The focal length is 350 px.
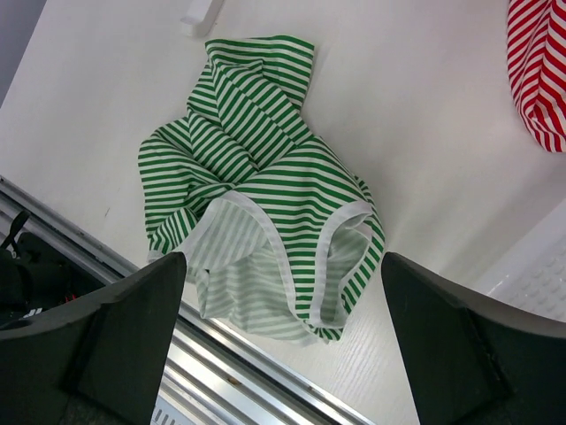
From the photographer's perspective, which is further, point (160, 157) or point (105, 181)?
point (105, 181)

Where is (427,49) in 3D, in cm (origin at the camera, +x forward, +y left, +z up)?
(38.5, -15.8, 18.7)

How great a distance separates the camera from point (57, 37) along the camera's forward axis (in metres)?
0.543

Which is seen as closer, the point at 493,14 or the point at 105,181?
the point at 493,14

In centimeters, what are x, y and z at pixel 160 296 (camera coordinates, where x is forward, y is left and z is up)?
(12.1, 4.4, -2.8)

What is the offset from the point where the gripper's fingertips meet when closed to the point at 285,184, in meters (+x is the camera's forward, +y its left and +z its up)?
(0.190, 0.000, 0.050)

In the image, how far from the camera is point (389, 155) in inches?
15.28

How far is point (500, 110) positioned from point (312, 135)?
19.9 centimetres

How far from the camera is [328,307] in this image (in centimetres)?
35.5

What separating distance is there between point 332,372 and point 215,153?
0.286 m

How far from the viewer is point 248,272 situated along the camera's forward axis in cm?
40.7

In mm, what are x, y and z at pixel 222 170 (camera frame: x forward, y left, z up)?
(414, 77, 55)

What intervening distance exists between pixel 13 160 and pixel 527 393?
69.8cm

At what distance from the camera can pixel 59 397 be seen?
0.068 metres

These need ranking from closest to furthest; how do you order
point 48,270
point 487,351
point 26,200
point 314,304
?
point 487,351
point 314,304
point 48,270
point 26,200

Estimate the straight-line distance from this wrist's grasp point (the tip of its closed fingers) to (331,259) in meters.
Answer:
0.227

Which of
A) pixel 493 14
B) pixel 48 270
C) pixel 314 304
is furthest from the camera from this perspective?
pixel 48 270

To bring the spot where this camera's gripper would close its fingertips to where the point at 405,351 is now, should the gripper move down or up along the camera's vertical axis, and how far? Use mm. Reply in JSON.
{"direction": "down", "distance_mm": 29}

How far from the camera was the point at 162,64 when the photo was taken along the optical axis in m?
0.482

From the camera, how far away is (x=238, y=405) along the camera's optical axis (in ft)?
1.363

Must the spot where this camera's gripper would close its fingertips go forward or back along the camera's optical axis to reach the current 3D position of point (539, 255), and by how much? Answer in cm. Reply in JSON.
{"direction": "forward", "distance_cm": 10.5}

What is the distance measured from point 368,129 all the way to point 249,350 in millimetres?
297

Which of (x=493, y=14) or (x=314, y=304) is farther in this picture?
(x=493, y=14)

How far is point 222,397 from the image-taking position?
16.62 inches

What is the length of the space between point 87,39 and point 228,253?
1.400 ft

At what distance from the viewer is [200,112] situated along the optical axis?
43.3 cm

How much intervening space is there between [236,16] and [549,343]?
1.648 ft
